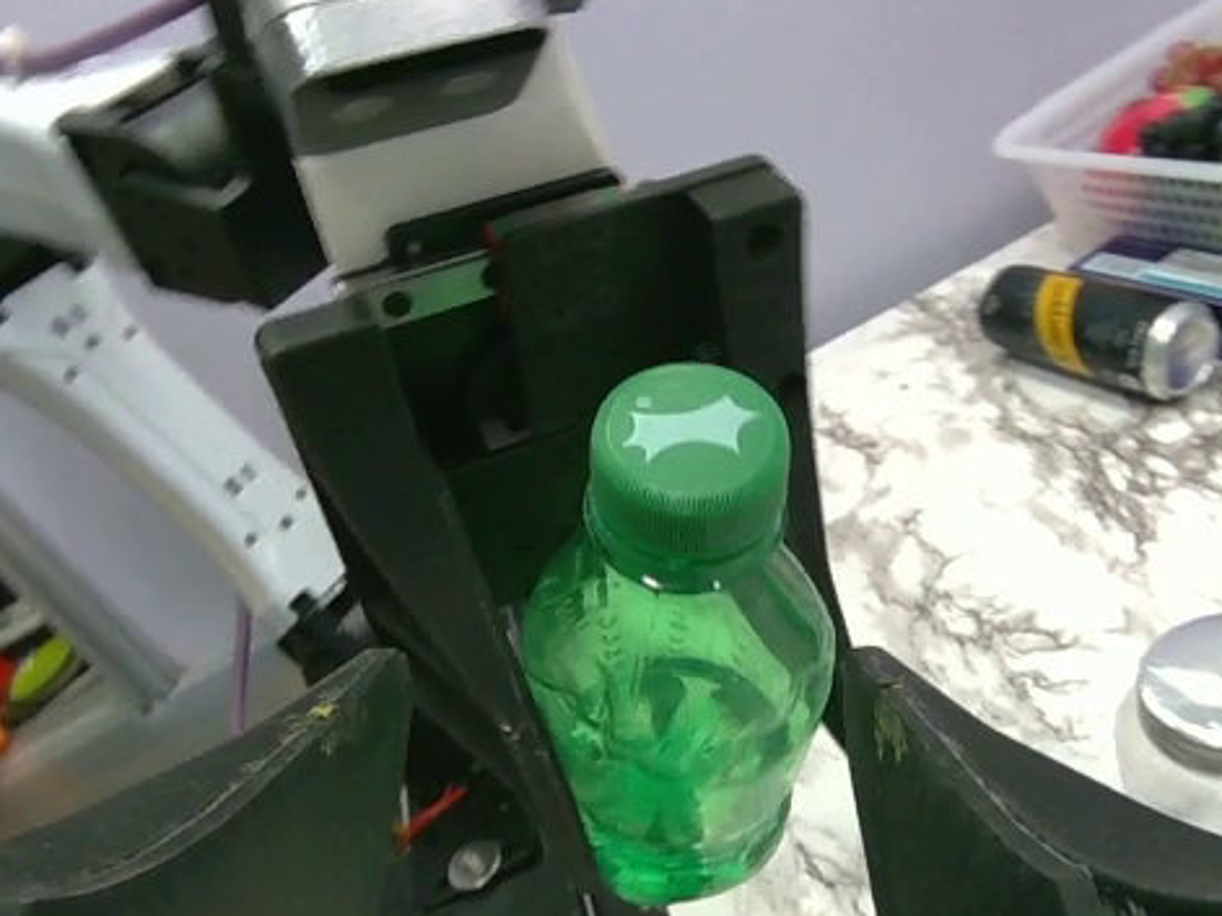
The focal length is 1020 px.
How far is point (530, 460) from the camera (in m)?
0.227
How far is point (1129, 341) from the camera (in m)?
0.566
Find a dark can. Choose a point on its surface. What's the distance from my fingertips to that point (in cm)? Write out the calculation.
Where the fingertips would meet: at (624, 672), depth ≈ 14.9 cm
Dark can: at (1129, 338), depth ≈ 56.6 cm
Forward = object depth - fingertip depth = 56.6 - 14.9 = 41.7 cm
Right of the fingertips ≈ 26.5 cm
Down from the fingertips ≈ -13.1 cm
Distance = √(forward² + right² + down²) = √(41.7² + 26.5² + (-13.1)²) = 51.1 cm
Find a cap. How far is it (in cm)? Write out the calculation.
Pixel: (691, 442)
Edges: (589, 457), (786, 468)
Apparent span = √((786 - 589)² + (468 - 457)²) = 197 px
Actual span ≈ 2.9 cm
Distance = focal length × actual span / apparent span = 1020 × 2.9 / 197 = 15.0 cm
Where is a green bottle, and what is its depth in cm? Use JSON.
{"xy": [678, 642], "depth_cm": 16.6}
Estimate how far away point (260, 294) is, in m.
0.291
